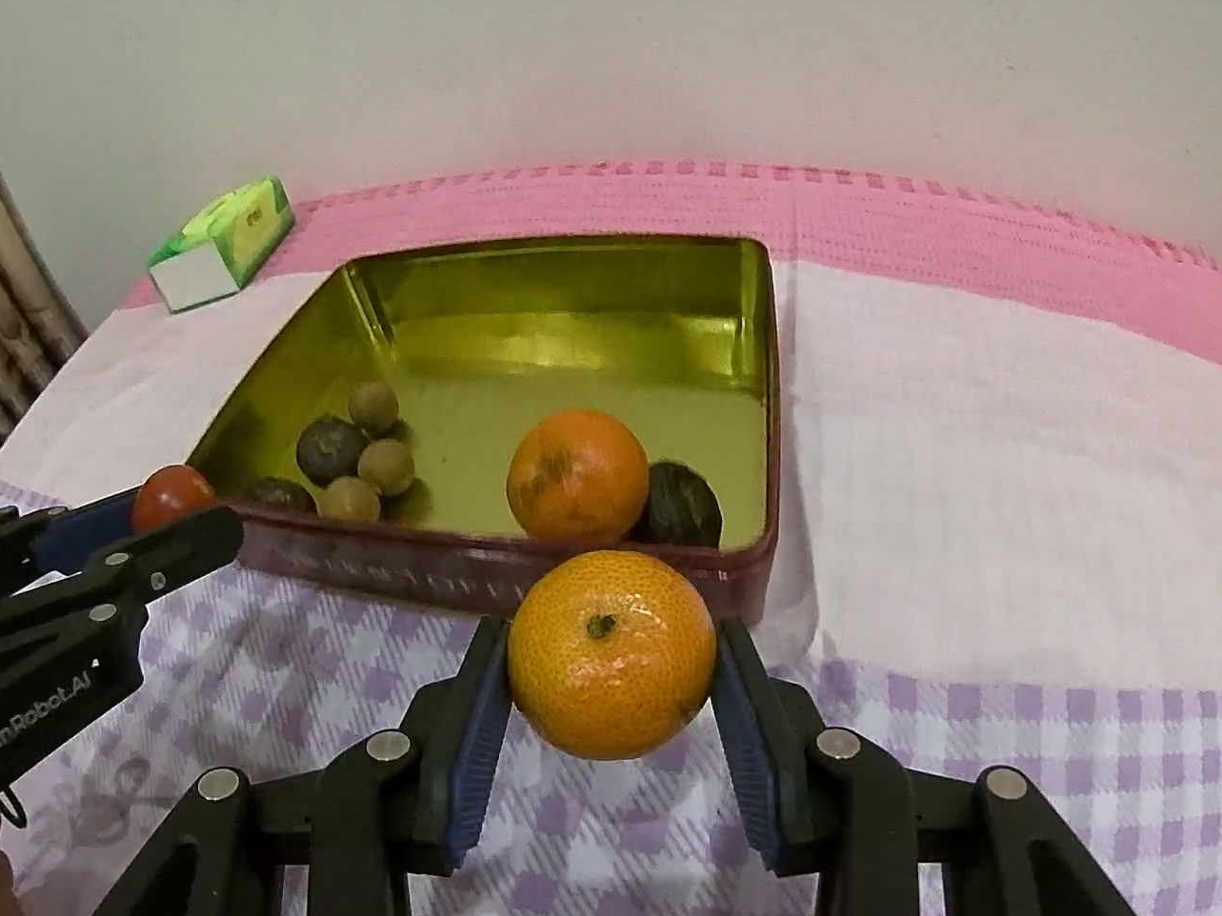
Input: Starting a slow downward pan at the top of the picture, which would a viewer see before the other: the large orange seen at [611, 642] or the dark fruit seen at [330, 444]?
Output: the dark fruit
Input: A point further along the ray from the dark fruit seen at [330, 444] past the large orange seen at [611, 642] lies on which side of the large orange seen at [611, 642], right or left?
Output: right
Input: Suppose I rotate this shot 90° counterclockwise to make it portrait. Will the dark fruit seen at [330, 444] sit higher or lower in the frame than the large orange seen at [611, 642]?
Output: lower
